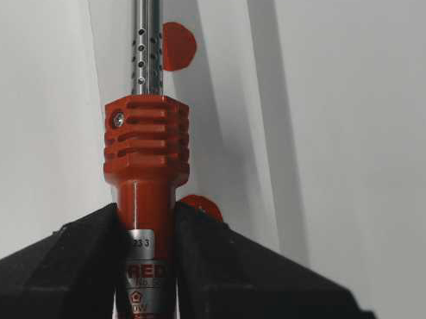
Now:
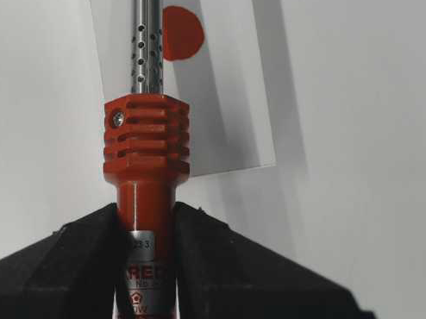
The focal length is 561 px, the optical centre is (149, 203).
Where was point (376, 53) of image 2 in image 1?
[393, 229]
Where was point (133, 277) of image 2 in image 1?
moved
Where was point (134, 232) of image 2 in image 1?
moved
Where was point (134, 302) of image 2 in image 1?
moved
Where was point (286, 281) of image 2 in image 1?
on the gripper
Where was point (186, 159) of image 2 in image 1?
on the gripper
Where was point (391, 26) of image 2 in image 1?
[409, 202]
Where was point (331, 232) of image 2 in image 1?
out of view
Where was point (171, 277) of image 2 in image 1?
moved
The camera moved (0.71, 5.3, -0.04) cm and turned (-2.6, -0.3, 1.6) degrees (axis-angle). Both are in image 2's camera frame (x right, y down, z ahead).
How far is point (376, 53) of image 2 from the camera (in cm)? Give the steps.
Match in image 1: (393, 229)
Lens distortion: small
With the camera's turn undone = (393, 229) rotated by (2.6, 0.3, -1.6) degrees = (397, 197)
Shift in y = 197 - 53 = 144 px
Pixels from centre = 197 - 203 = -6 px
Depth = (focal length * move down - pixels from centre * move ahead) / shift = (561 * 5.3 - (-6) * (-0.04)) / 144 = (2973.3 - 0.24) / 144 = 2973.06 / 144 = 20.6 cm
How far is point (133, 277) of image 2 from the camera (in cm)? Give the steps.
Match in image 1: it moved, so can't triangulate
Depth by eye ≈ 14.5 cm
